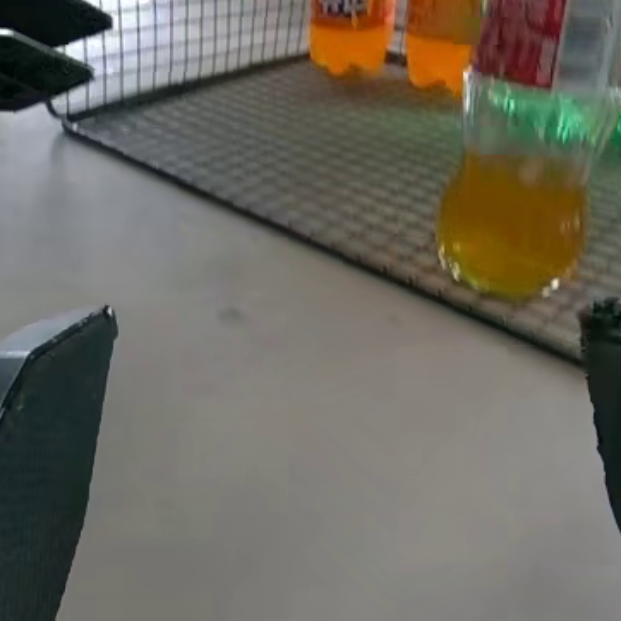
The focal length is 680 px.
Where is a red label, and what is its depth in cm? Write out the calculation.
Pixel: (525, 14)
Edge pixels: (485, 25), (559, 38)
Apparent size = √((559 − 485)² + (38 − 25)²) = 75 px
Physical size ≈ 2.5 cm
Distance = focal length × physical size ÷ apparent size = 680 × 2.5 ÷ 75 = 22.7 cm
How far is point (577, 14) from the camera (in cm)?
20.6
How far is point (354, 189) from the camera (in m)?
0.33
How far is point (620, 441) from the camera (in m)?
0.09
